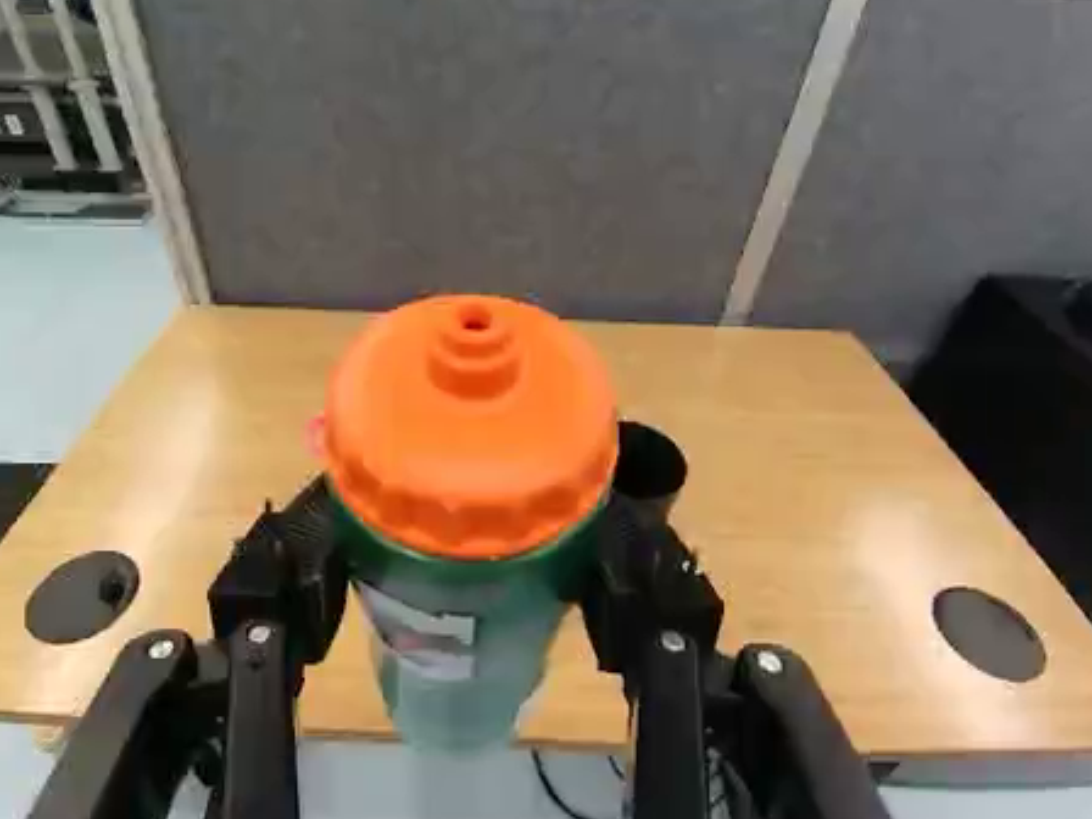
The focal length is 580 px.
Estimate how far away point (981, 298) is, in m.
0.867
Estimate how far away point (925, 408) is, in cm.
97.9
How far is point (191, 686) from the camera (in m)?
0.117
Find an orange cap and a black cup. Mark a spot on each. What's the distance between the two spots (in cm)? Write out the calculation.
Orange cap: at (471, 403), depth ≈ 12.2 cm
Black cup: at (649, 464), depth ≈ 49.8 cm
Offset in the image plane ≈ 16.7 cm
Depth offset = 49.8 - 12.2 = 37.6 cm
Distance = √(offset in the image plane² + depth offset²) = √(16.7² + 37.6²) = 41.1 cm
